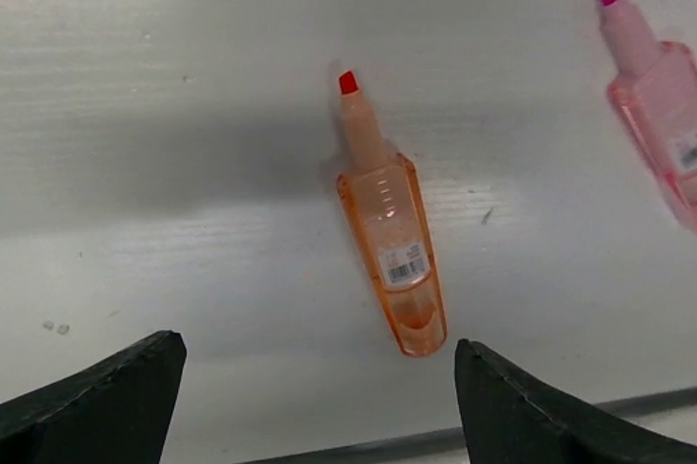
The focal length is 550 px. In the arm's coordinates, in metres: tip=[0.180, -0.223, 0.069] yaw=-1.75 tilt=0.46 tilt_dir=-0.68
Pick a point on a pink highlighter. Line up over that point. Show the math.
Pink highlighter: at (658, 95)
Spot straight below the gripper: (286, 261)
Offset right in the picture ≈ 0.127 m
Offset up in the picture ≈ 0.057 m
Picture right, in the arm's axes = (cos(yaw), sin(yaw)) = (cos(-1.75), sin(-1.75)) = (-0.178, -0.984)
Picture up, in the arm's axes = (-sin(yaw), cos(yaw)) = (0.984, -0.178)
Move = offset right × picture right + offset up × picture up = 0.127 × (-0.178, -0.984) + 0.057 × (0.984, -0.178) = (0.033, -0.135) m
Target = tip + move = (0.180, -0.223) + (0.033, -0.135) = (0.213, -0.358) m
Length of the move = √(0.033² + (-0.135)²) = 0.139 m
Lined up to begin with (within 0.02 m)? 0.139 ≥ 0.02, so no
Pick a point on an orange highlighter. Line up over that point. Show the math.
Orange highlighter: at (379, 192)
Spot straight below the gripper: (286, 261)
Offset right in the picture ≈ 0.031 m
Offset up in the picture ≈ 0.028 m
Picture right, in the arm's axes = (cos(yaw), sin(yaw)) = (cos(-1.75), sin(-1.75)) = (-0.178, -0.984)
Picture up, in the arm's axes = (-sin(yaw), cos(yaw)) = (0.984, -0.178)
Move = offset right × picture right + offset up × picture up = 0.031 × (-0.178, -0.984) + 0.028 × (0.984, -0.178) = (0.022, -0.035) m
Target = tip + move = (0.180, -0.223) + (0.022, -0.035) = (0.202, -0.258) m
Length of the move = √(0.022² + (-0.035)²) = 0.041 m
Lined up to begin with (within 0.02 m)? 0.041 ≥ 0.02, so no
